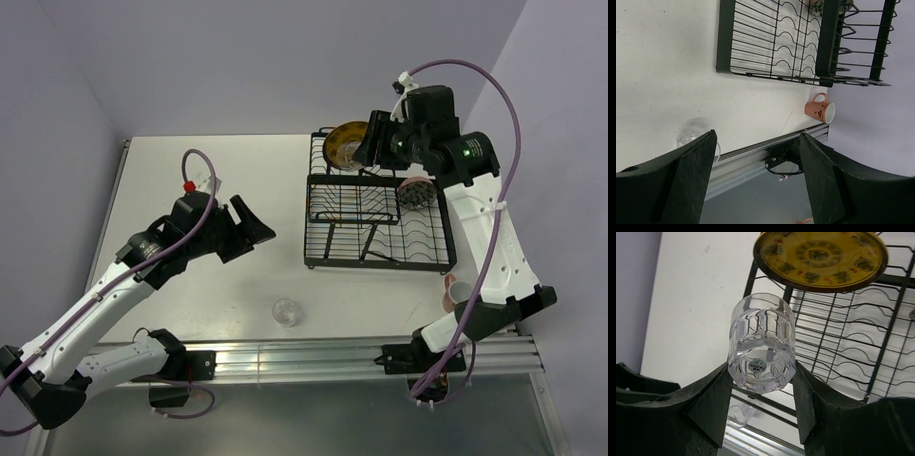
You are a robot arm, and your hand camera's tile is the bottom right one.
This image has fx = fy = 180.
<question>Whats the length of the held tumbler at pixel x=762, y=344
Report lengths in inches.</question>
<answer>3.2 in</answer>
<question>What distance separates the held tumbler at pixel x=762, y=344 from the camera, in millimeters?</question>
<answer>123 mm</answer>
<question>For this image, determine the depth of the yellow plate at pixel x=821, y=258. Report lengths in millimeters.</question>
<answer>222 mm</answer>
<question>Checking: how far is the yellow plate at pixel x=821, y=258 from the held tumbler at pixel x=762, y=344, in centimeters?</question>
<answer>16.0 cm</answer>
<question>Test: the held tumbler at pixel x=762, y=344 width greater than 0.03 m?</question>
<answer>yes</answer>
